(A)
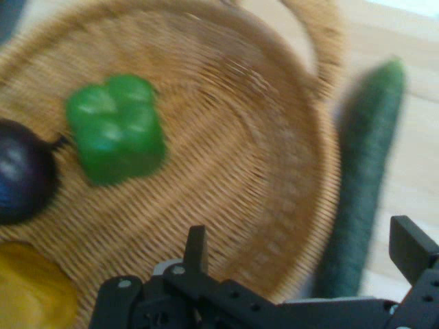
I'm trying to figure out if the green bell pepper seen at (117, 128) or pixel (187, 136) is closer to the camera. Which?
the green bell pepper seen at (117, 128)

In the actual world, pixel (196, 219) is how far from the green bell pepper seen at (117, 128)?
10.4 cm

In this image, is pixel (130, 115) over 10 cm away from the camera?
yes

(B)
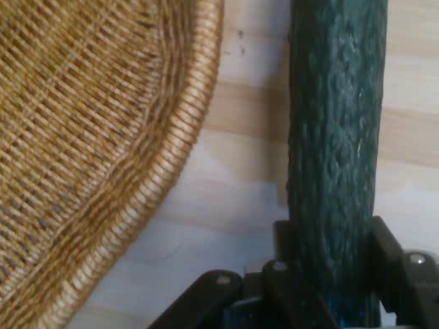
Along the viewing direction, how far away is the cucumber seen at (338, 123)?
15.7 cm

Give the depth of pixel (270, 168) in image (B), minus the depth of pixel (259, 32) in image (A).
-5.4 cm

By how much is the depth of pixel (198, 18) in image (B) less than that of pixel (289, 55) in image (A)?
11.2 cm

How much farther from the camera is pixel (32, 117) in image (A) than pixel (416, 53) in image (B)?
10.7 cm

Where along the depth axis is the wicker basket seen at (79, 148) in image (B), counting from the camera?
25.3 cm

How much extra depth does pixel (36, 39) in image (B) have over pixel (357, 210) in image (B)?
9.7 cm

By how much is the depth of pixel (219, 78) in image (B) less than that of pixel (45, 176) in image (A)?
4.9 cm

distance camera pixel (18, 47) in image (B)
26.3 cm

